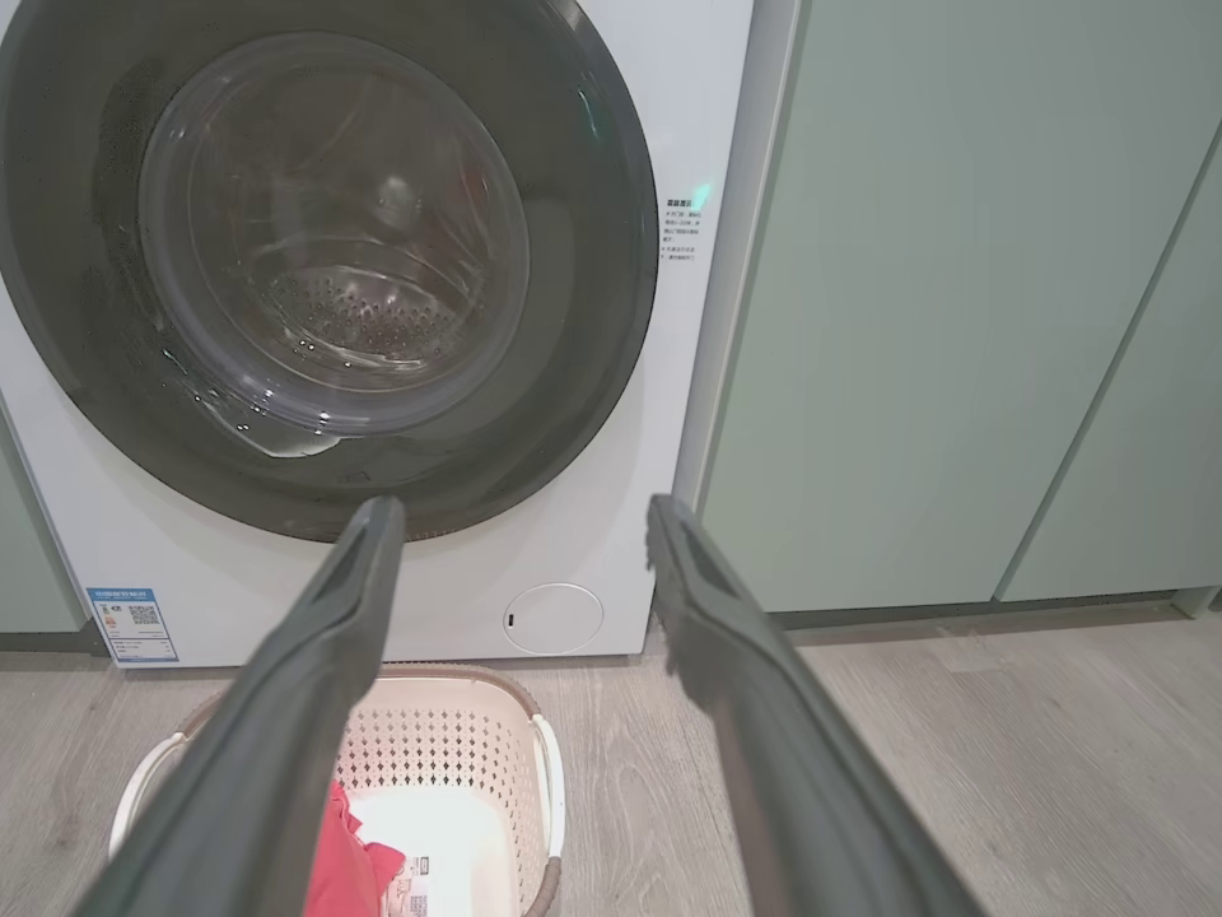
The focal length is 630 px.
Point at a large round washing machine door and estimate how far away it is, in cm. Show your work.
Position in the image: (320, 256)
Opposite edges: (3, 270), (656, 270)
Size in pixels = 656 − 3 = 653 px
Physical size ≈ 47.8 cm
Depth = focal length × physical size / size in pixels = 630 × 47.8 / 653 = 46.1 cm
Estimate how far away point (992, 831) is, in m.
0.596
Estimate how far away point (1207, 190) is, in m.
0.537
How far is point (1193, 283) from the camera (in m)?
0.580
